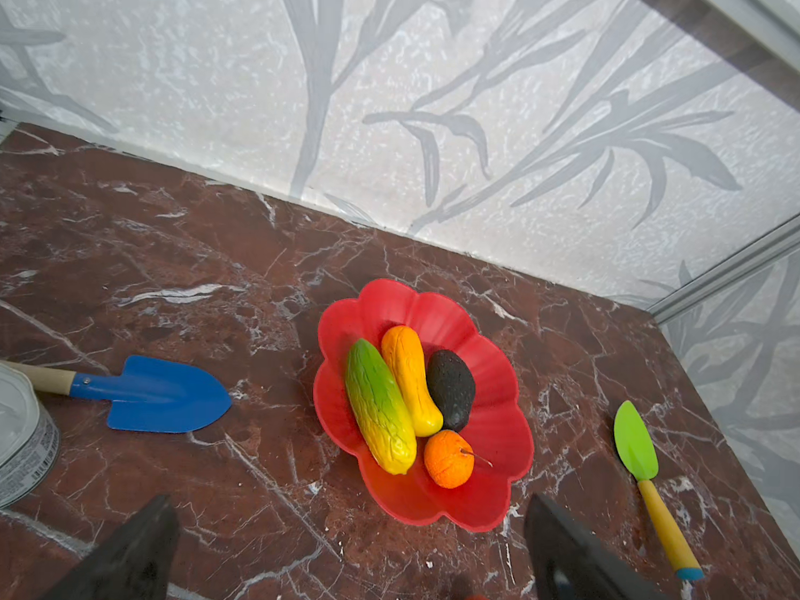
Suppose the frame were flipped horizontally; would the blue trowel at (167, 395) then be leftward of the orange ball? no
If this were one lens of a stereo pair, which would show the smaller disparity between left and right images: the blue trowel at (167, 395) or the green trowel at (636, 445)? the green trowel
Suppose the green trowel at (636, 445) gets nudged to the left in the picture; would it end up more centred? yes
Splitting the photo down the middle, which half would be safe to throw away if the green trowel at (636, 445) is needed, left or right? left
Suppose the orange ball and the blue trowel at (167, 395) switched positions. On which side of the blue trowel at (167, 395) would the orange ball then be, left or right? left
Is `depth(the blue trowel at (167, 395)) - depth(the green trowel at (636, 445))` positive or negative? negative
